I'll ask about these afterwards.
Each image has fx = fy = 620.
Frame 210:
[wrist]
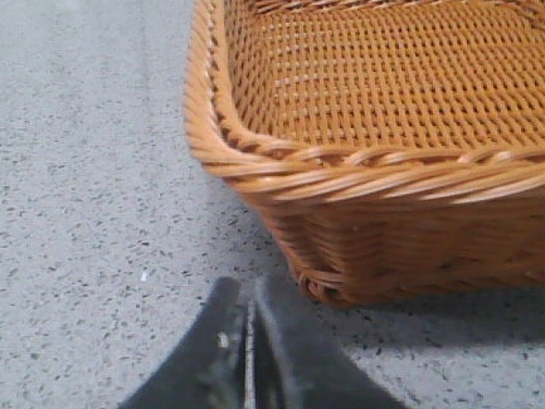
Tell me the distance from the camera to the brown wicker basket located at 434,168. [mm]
about 145 mm
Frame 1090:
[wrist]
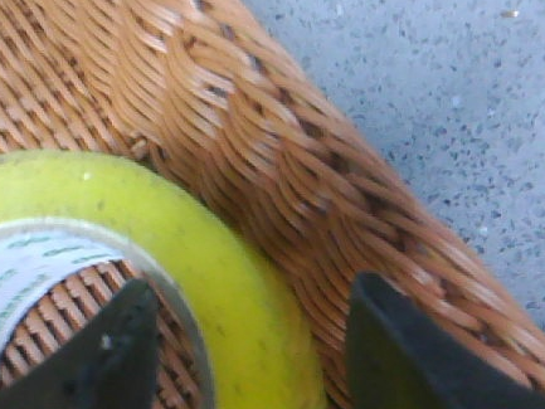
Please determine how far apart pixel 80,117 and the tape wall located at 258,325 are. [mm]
about 114 mm
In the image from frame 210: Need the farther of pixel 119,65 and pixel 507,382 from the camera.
pixel 119,65
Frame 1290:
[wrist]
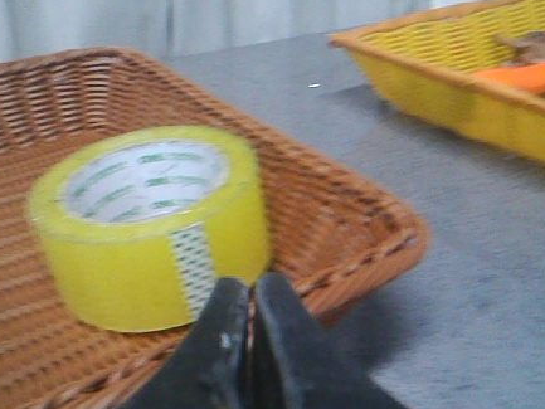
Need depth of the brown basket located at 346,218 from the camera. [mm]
about 299 mm
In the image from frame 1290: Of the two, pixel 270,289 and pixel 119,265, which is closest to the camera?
pixel 270,289
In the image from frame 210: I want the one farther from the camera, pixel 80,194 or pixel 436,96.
pixel 436,96
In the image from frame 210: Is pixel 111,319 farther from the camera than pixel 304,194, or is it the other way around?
pixel 111,319
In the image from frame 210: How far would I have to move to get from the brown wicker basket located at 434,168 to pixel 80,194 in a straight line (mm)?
about 167 mm
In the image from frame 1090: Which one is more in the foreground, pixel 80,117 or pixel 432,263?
pixel 432,263
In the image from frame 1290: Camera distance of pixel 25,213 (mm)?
about 380 mm
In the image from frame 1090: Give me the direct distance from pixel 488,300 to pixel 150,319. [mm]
about 67 mm
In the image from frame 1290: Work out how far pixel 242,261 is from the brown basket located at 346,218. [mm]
about 55 mm
